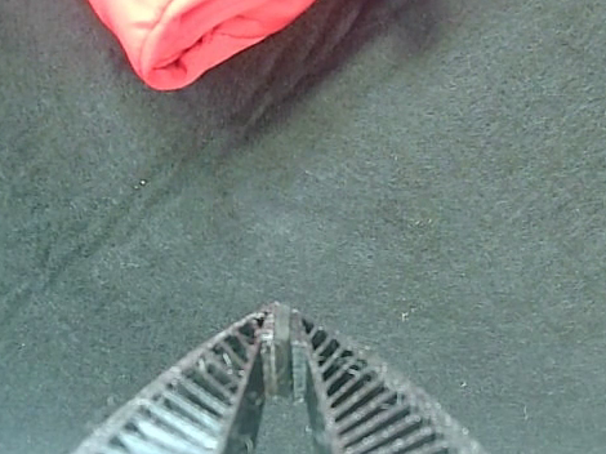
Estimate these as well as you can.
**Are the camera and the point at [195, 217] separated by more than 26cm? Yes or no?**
No.

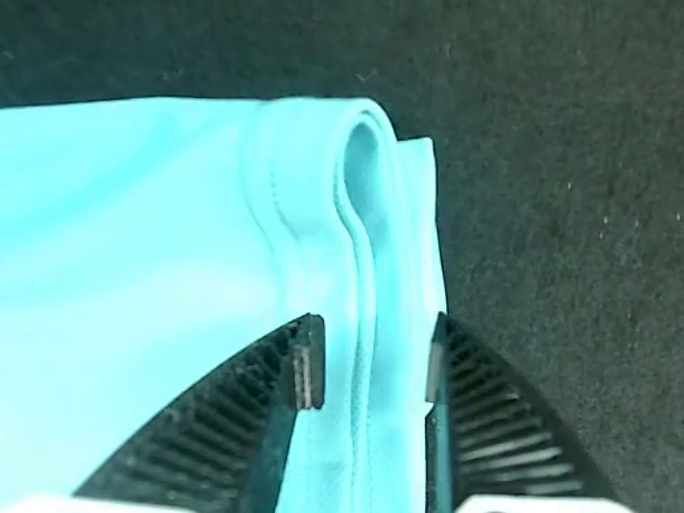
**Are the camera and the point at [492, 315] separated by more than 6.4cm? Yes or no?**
Yes.

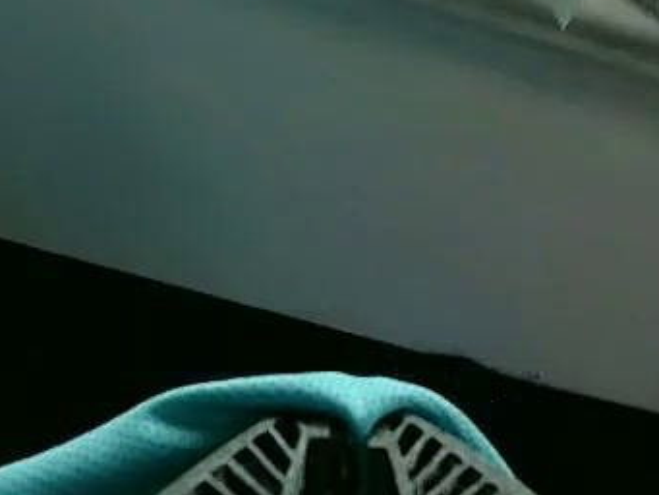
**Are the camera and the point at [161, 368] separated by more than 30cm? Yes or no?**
Yes.

